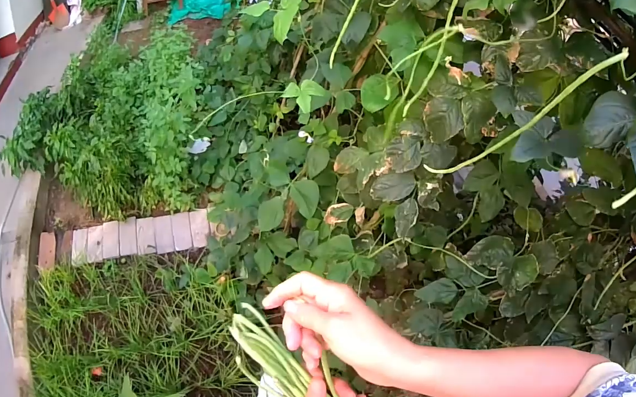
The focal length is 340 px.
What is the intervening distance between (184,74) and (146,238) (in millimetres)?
746

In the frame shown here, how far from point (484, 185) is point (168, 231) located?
1.406 metres

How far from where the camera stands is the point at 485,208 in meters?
0.618

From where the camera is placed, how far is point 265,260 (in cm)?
124.3

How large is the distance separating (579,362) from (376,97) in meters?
0.600

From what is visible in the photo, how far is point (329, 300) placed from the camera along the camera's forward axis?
0.300 metres

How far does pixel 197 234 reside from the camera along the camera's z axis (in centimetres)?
158.7

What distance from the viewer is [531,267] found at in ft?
1.777

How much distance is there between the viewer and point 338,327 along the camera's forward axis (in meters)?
0.270

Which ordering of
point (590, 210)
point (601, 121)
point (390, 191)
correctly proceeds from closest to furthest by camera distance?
point (601, 121) → point (590, 210) → point (390, 191)

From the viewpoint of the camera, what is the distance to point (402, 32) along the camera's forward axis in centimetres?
55.8

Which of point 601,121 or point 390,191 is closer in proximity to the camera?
point 601,121

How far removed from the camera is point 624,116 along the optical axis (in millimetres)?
237

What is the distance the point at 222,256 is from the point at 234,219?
169 millimetres

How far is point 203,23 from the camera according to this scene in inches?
101.57

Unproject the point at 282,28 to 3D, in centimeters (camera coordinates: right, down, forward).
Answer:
(-8.1, -32.0, 58.6)

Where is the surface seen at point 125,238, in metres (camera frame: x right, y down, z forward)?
(-0.957, 0.183, 1.459)

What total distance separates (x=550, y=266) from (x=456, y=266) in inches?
7.99

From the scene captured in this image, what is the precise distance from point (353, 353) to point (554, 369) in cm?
19.3

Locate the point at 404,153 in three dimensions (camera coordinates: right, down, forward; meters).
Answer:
(0.165, -0.086, 0.630)

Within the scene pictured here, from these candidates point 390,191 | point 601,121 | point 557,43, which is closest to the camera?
point 601,121
